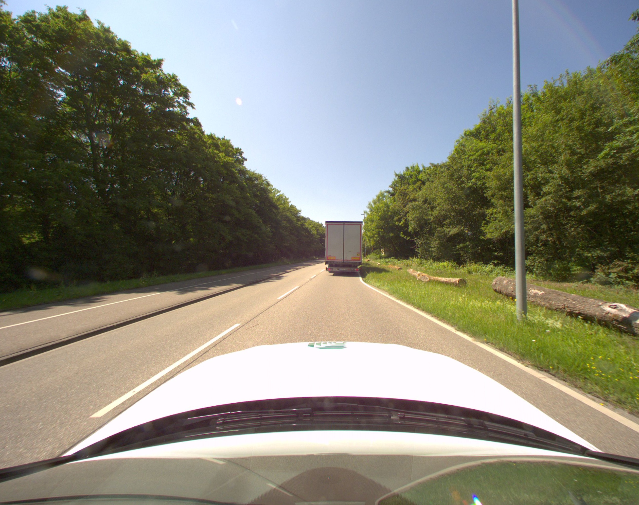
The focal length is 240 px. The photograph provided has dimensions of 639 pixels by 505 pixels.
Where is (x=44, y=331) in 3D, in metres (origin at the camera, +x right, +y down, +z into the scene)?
(-6.24, 1.77, 5.35)

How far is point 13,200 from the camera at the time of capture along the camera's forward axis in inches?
547

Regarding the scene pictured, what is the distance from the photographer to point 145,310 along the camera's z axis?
733 cm

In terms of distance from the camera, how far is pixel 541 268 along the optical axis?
10.6 meters

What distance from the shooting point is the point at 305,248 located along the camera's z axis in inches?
2466

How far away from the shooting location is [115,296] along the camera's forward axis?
9.41m

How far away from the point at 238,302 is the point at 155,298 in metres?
3.66

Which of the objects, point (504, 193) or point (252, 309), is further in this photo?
point (504, 193)

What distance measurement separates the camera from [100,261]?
52.3ft

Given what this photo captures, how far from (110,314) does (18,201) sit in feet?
36.5

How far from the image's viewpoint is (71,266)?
13.3 m

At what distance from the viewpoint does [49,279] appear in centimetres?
1302

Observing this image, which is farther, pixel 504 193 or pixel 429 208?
pixel 429 208

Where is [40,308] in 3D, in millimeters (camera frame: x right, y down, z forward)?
(-8907, 1767, 7523)

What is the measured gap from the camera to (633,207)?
835 centimetres

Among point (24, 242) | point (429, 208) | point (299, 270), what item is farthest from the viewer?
point (299, 270)

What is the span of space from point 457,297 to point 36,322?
10727mm

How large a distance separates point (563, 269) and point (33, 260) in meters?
25.1

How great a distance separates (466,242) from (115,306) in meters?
21.9

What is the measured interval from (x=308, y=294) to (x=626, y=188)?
11.6 metres

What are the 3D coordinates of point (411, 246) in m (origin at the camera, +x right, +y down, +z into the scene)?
(12.58, -0.68, 34.35)

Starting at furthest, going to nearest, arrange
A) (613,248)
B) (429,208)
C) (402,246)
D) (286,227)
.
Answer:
(286,227), (402,246), (429,208), (613,248)

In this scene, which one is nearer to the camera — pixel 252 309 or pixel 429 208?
pixel 252 309
